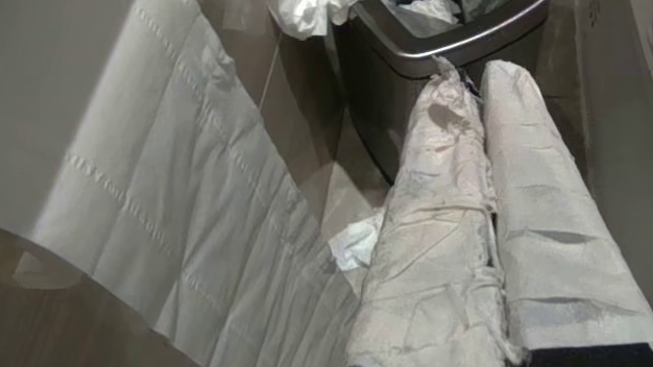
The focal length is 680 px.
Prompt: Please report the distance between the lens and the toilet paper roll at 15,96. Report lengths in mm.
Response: 195 millimeters.

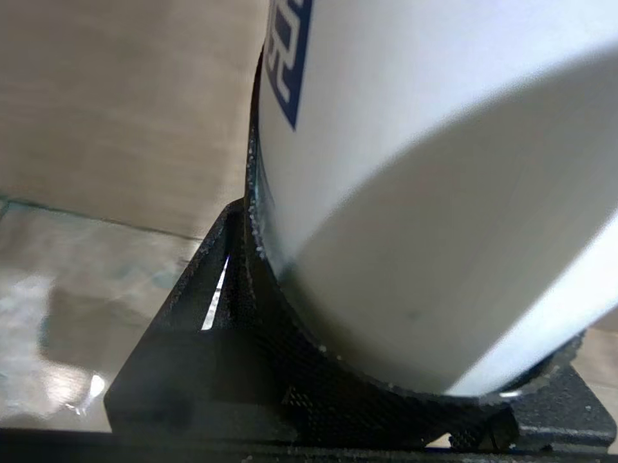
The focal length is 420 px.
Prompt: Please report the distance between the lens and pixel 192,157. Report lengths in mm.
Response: 338 millimeters.

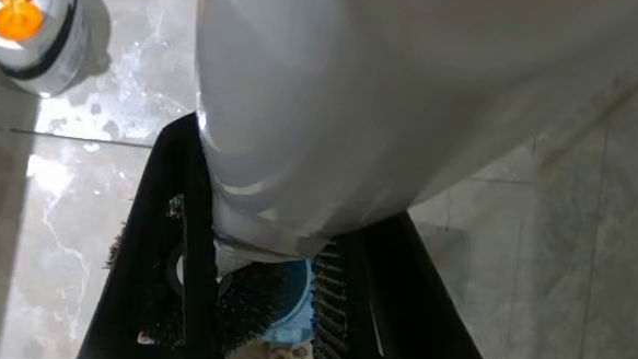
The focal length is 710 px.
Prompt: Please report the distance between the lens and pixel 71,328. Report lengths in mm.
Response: 682 millimeters.

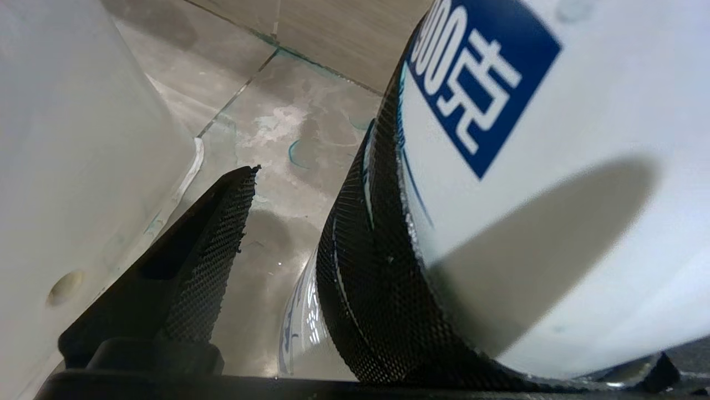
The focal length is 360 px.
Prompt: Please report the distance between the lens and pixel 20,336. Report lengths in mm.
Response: 160 millimeters.

